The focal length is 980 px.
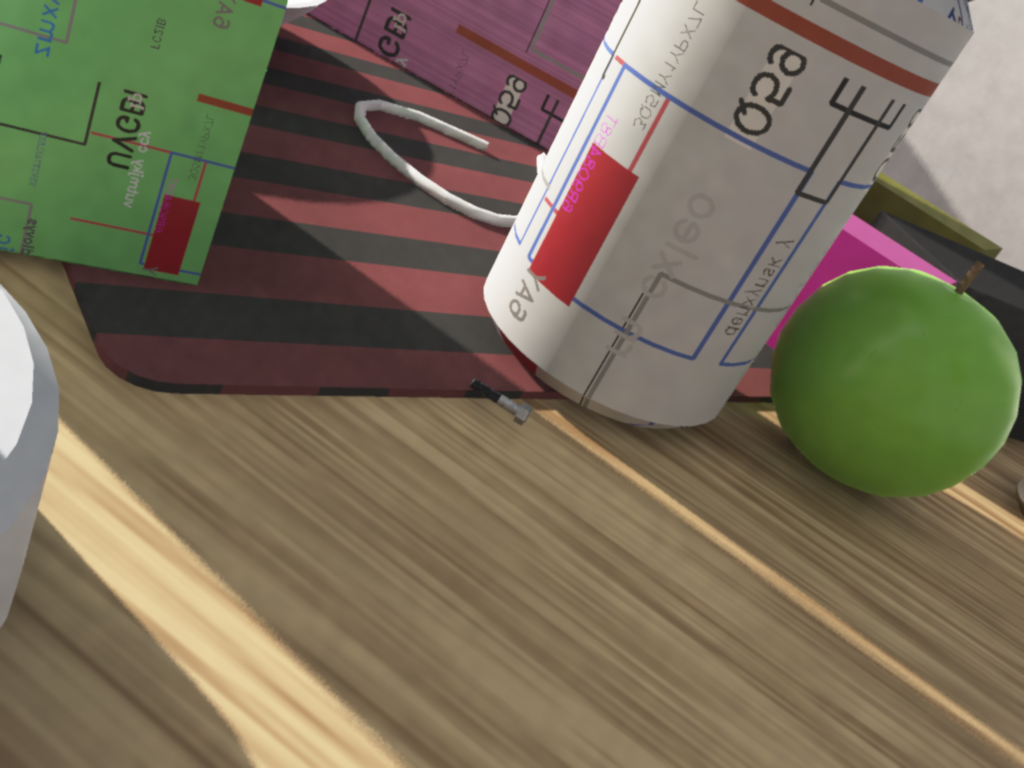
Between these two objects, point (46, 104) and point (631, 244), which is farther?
point (631, 244)

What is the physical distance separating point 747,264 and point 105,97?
0.149 m

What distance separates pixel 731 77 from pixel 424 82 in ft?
0.885

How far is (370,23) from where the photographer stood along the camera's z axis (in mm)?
461

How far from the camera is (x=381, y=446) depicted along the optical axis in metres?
0.216

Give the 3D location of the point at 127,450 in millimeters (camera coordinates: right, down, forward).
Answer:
(-71, 12, 181)

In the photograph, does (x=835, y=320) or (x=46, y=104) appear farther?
(x=835, y=320)

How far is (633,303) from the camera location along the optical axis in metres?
0.245

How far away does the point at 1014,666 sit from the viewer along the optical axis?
0.259m

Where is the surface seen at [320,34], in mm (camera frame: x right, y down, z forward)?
(-89, -162, 451)

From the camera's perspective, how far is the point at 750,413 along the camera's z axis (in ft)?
1.046

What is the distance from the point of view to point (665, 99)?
227 millimetres

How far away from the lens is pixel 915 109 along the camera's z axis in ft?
0.761

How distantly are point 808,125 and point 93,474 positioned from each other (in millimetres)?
167

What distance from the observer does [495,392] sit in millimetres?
245

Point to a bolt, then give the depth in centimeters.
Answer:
(503, 402), 24.4 centimeters

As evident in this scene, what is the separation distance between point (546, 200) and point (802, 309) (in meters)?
0.091

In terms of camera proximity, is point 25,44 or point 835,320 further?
point 835,320
